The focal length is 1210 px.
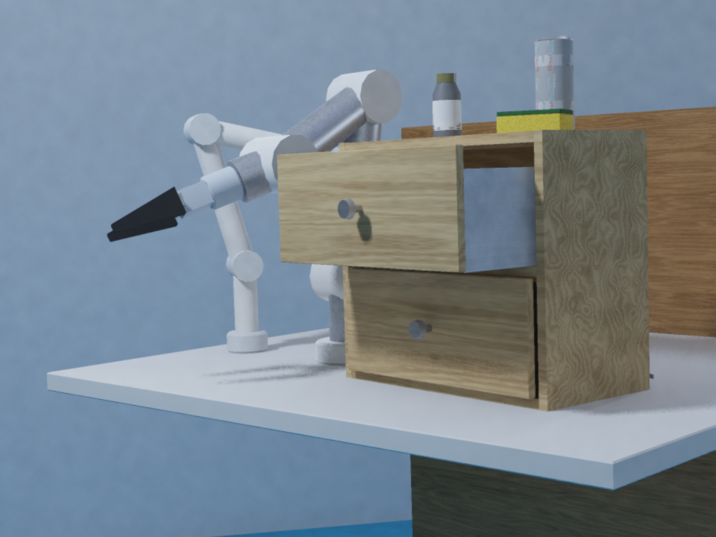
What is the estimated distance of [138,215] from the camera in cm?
170.2

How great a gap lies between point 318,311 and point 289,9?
3.449 feet

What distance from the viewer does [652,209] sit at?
7.226ft

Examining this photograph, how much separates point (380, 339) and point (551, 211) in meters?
0.358

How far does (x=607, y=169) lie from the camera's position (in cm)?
157.8

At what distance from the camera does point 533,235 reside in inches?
60.10

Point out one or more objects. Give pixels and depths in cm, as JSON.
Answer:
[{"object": "can", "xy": [554, 73], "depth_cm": 166.8}, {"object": "bottle", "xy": [447, 107], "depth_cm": 179.6}]

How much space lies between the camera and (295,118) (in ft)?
13.807

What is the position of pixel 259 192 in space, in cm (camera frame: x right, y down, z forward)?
(-14.4, -11.1, 178.7)

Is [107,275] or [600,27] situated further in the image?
[600,27]

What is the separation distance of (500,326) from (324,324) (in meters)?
2.738

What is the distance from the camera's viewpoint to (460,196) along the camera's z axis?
56.68 inches

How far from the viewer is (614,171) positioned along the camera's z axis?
1587 mm

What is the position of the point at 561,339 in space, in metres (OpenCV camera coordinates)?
(0.257, 0.090, 1.533)

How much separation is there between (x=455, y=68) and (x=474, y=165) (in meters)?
2.490

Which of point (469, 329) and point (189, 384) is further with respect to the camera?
point (189, 384)

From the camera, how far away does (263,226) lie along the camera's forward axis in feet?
13.821

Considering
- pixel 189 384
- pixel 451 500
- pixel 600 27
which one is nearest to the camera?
pixel 189 384
